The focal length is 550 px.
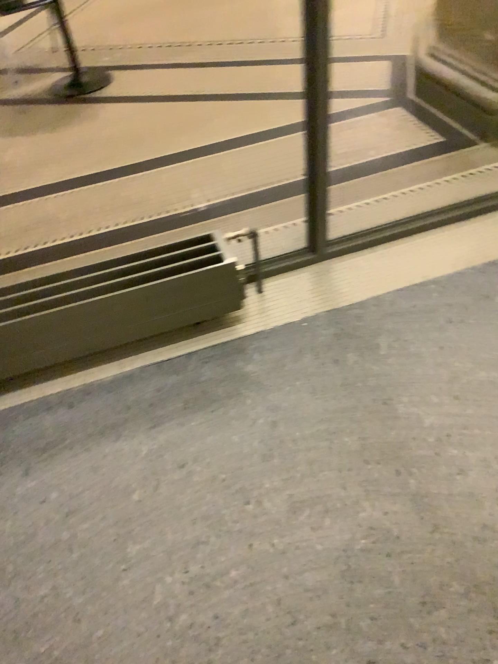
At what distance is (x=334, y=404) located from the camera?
166 centimetres

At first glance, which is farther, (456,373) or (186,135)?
(186,135)

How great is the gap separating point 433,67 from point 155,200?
64.8 inches

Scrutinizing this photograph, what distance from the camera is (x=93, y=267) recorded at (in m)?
1.82

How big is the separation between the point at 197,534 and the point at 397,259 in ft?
4.24

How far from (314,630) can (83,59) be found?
4.51 metres

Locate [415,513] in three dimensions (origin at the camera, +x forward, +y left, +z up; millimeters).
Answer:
(1381, -421, -475)

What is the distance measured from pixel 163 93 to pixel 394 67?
150 centimetres

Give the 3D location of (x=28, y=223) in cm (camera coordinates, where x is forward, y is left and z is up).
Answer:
(263, 105, 49)

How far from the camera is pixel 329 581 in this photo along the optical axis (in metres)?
1.29

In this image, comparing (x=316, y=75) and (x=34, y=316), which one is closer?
(x=34, y=316)

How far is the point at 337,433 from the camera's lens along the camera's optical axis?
1.59m

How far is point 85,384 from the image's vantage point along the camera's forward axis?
1.81 m

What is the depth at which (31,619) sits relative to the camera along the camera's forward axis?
129cm

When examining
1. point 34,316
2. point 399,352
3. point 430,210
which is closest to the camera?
point 34,316

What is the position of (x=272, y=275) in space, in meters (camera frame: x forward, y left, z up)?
(2.14, -0.10, 0.20)

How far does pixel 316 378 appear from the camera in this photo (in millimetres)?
1739

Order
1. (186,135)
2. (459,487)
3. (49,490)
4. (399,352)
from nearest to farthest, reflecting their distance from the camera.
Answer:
(459,487) < (49,490) < (399,352) < (186,135)

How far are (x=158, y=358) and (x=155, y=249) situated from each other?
0.39 meters

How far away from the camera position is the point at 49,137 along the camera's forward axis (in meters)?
3.34

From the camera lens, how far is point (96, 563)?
1.37 meters

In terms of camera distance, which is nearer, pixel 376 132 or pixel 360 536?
pixel 360 536

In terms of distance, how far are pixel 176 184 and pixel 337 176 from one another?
2.63 ft
